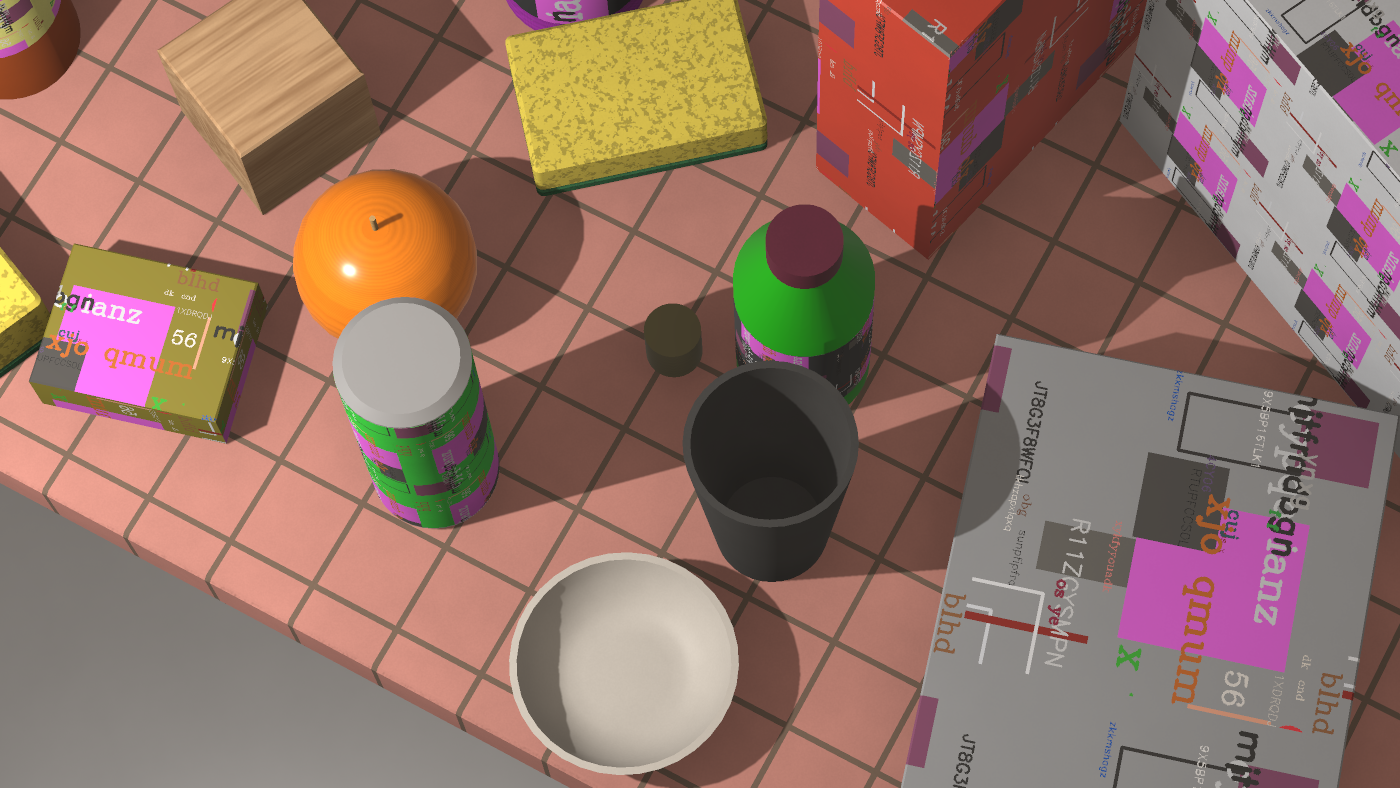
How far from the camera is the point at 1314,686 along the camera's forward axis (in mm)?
1253

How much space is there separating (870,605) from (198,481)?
285 millimetres

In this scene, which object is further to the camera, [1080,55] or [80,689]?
[80,689]

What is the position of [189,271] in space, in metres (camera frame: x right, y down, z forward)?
(-0.213, -0.051, 1.357)

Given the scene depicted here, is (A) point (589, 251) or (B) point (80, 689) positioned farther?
(B) point (80, 689)

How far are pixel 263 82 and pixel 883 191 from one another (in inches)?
10.31

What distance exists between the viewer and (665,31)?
4.563ft

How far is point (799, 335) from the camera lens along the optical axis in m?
1.271

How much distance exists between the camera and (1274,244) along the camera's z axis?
4.355ft

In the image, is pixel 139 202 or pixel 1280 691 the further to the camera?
pixel 139 202

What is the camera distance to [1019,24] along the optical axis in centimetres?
124.2

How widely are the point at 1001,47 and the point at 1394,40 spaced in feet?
0.484

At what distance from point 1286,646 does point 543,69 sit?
1.306ft

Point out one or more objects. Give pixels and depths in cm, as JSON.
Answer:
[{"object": "box", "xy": [149, 343], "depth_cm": 134.7}, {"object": "bottle", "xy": [806, 297], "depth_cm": 125.9}]

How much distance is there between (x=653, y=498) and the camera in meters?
1.348

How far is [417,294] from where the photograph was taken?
1319mm

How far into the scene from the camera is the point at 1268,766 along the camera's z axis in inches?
48.94

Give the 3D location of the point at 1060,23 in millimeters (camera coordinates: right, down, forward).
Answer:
(143, -147, 1291)
